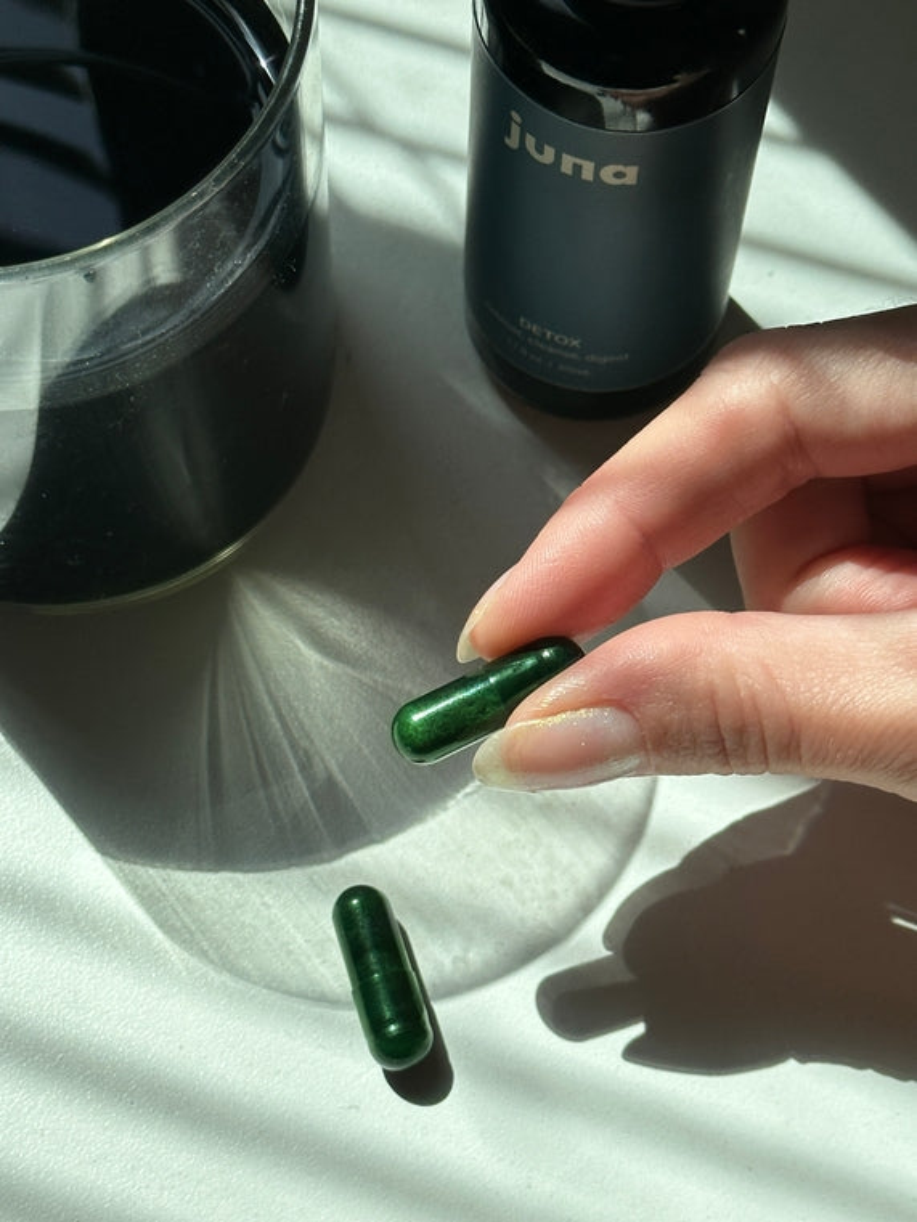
Range to the green capsule seen at (477,700) (centimeters)?
=> In camera coordinates, the green capsule seen at (477,700) has a depth of 27.2 centimeters.
Give me the range from the camera to point (485,384). Answer in centimeters.
=> Along the camera's viewing axis, point (485,384) is 31.9 centimeters out.
What's the length of the vector from point (302,553) to the green capsule seen at (477,700) (centimeters)?
=> The straight-line distance between point (302,553) and the green capsule seen at (477,700) is 4.5 centimeters.
